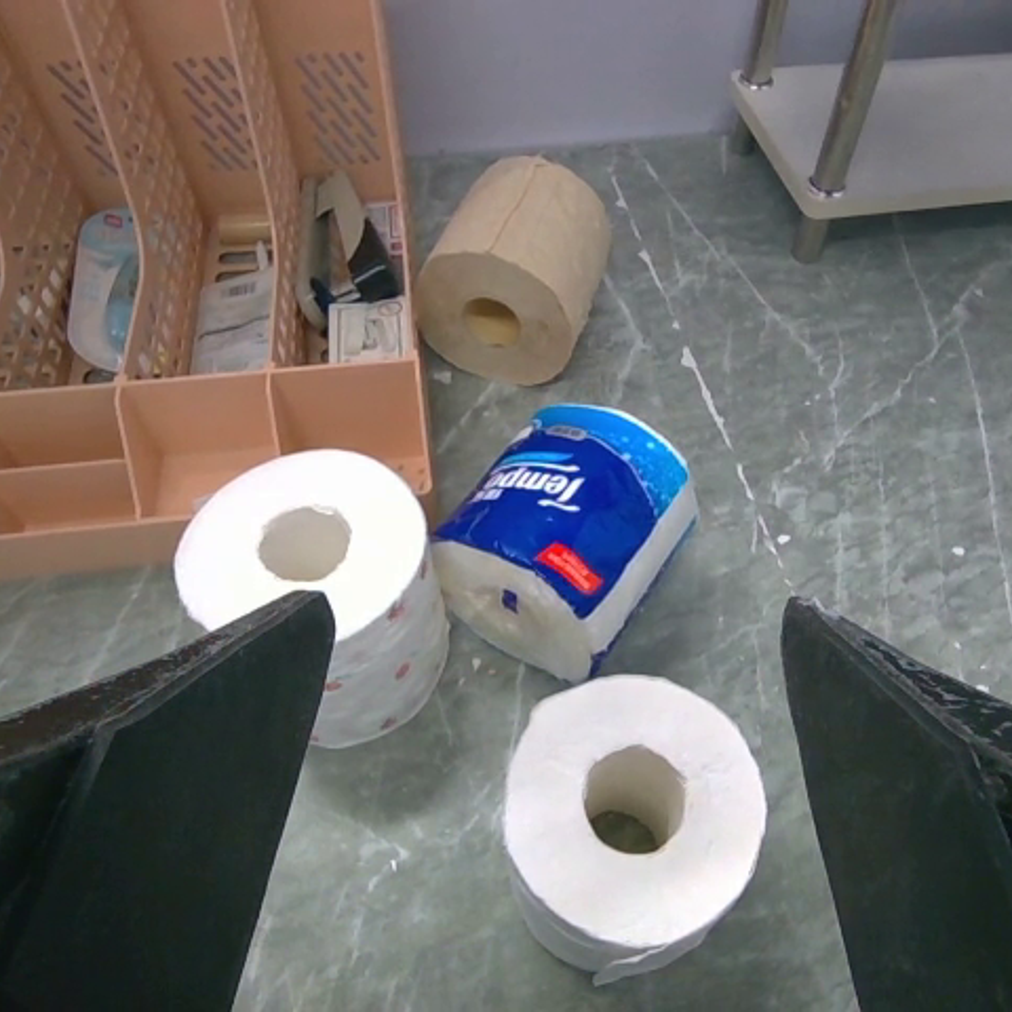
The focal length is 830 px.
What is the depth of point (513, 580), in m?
0.391
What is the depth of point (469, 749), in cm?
43.2
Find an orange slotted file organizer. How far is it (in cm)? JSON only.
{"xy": [146, 232], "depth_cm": 51.9}
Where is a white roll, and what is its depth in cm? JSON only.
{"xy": [635, 819], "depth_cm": 39.5}
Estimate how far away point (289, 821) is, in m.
0.406
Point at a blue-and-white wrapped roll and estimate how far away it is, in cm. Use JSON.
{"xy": [570, 528], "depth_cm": 39.2}
